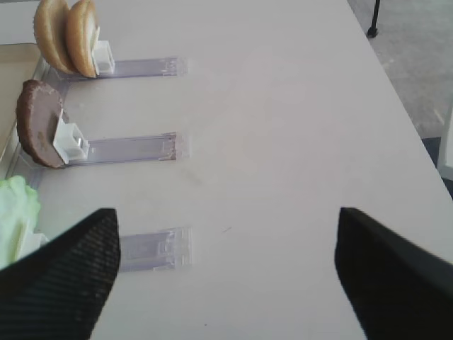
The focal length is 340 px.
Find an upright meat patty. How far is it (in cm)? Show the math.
Location: (39, 122)
Opposite edges: (37, 80), (41, 164)
Size in the image = √((41 - 37)² + (164 - 80)²) = 84 px
Real size ≈ 7.7 cm
Depth = focal length · real size / size in the image = 340 · 7.7 / 84 = 31.2 cm
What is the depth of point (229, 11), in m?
0.545
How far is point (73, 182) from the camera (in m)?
0.343
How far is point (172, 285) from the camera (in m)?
0.286
